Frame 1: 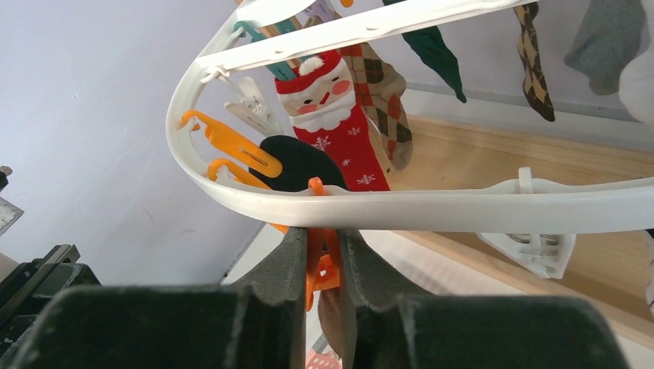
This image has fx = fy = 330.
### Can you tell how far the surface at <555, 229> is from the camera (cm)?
10.1 centimeters.

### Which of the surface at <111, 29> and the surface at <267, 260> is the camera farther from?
The surface at <111, 29>.

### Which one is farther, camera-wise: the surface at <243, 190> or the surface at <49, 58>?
The surface at <49, 58>.

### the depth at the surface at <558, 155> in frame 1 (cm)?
54.0 centimeters.

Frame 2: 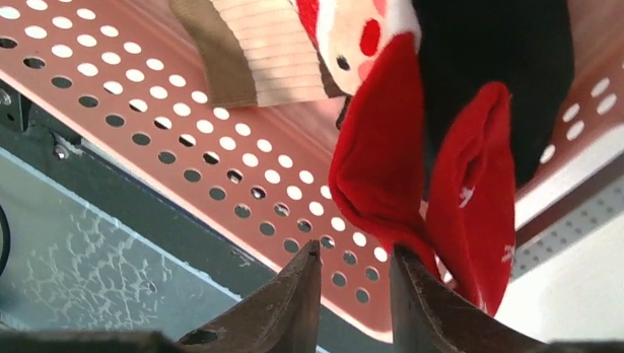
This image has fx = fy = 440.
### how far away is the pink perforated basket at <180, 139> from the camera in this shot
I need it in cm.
23.4 centimeters.

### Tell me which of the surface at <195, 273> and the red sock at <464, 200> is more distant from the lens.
The surface at <195, 273>.

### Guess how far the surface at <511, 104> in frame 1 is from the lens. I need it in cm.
64.3 centimeters.

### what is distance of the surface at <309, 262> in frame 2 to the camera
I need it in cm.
12.1 centimeters.

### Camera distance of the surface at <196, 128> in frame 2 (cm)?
24.1 centimeters.

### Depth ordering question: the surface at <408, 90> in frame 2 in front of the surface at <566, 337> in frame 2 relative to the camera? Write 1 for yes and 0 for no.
1

